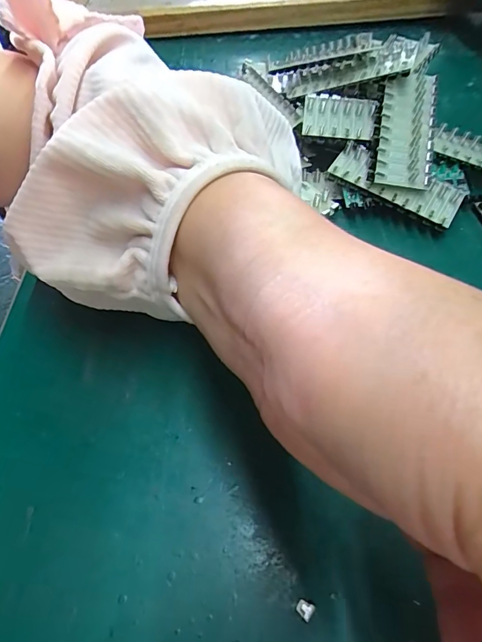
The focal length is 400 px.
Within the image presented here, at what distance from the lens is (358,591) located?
0.461 feet

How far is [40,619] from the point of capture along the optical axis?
0.14 meters

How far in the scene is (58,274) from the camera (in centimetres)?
16.7

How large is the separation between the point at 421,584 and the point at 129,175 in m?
0.17

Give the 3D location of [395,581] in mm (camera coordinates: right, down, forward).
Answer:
(54, 91, 141)

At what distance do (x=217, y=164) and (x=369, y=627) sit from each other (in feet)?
0.54

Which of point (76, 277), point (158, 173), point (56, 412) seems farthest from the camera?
point (56, 412)

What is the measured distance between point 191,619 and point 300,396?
0.11 metres

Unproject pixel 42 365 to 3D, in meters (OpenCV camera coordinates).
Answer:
(-0.096, 0.021, 0.194)

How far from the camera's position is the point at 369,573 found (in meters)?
0.14

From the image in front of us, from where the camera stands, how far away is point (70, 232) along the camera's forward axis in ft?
0.56

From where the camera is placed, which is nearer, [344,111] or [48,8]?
[48,8]

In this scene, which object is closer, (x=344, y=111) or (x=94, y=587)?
(x=94, y=587)

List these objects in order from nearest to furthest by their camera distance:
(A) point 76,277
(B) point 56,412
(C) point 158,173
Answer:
(C) point 158,173 → (A) point 76,277 → (B) point 56,412

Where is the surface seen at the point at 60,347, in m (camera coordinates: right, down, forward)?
(-0.089, 0.013, 0.198)

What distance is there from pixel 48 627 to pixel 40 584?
0.55 inches

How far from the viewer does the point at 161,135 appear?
14.2 centimetres

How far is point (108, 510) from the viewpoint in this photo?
159 millimetres

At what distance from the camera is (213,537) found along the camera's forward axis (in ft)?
0.50

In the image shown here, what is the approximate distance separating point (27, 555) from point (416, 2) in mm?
603

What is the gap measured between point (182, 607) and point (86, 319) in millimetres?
131

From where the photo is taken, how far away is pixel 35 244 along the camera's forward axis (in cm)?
17.2

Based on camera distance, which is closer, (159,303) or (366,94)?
(159,303)
